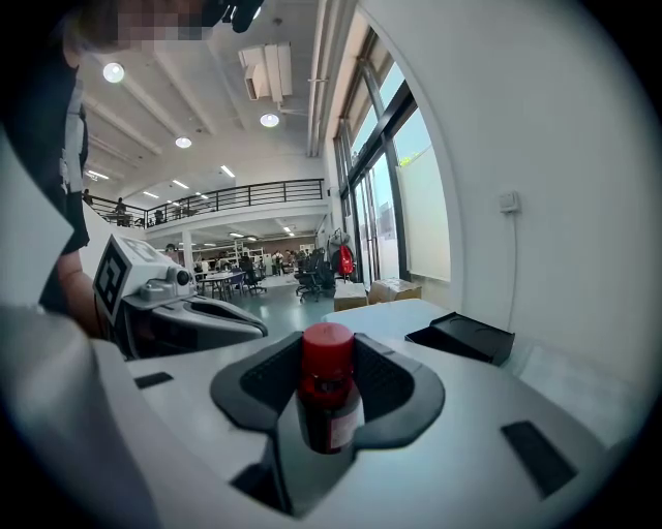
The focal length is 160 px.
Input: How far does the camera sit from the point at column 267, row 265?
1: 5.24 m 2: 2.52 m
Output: 1
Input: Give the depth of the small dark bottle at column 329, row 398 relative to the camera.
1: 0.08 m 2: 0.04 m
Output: 1
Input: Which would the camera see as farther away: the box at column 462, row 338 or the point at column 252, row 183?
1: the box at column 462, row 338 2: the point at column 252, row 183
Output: 2
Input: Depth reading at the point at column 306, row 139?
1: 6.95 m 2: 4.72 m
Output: 2
